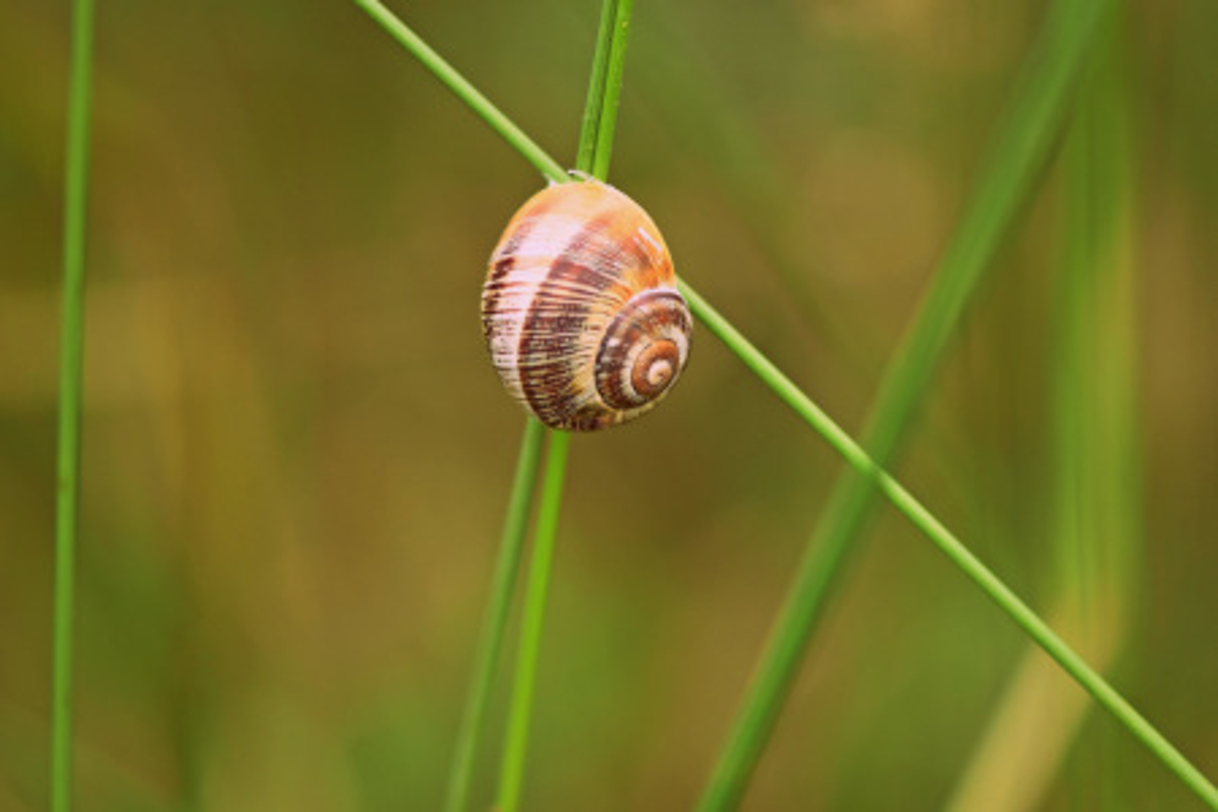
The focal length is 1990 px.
> The striped snail shell located at (585, 309) is how far from the spot at pixel (575, 401), in millimeters? A rough figure will do.
Best guess: 9 mm.
> Estimate the distance from the camera to the striped snail shell located at (585, 309). In millimeters, please. A rough figure will do.
That's 157 mm.
> Roughly how far is the spot at pixel (572, 280) from the spot at pixel (518, 293) in the actual scene, in millimeters? A rough figure will do.
My estimate is 4 mm.
> camera to the spot at pixel (572, 280) distance pls
In millimeters, please. A rough figure will do.
Maybe 156 mm.
> How far is the spot at pixel (518, 293) from where the picture was taken, in millimeters? A rough figure will do.
155 mm.
> Determine whether the spot at pixel (577, 226) is located at a distance greater than 400 mm from the camera. Yes or no?
No.
